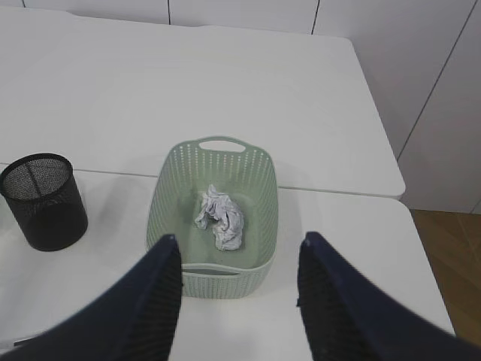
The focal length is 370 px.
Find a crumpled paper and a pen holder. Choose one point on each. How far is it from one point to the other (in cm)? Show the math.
Crumpled paper: pixel (219, 218), depth ≈ 49.3 cm
Pen holder: pixel (44, 201), depth ≈ 43.6 cm
Offset across the image ≈ 20.3 cm
Depth offset = 49.3 - 43.6 = 5.7 cm
Distance = sqrt(offset across the image^2 + depth offset^2) = sqrt(20.3^2 + 5.7^2) = 21.1 cm
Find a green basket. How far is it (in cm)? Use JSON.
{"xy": [259, 189], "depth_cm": 55.9}
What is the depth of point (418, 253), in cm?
52.9
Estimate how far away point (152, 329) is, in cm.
8.4
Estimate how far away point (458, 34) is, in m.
1.013
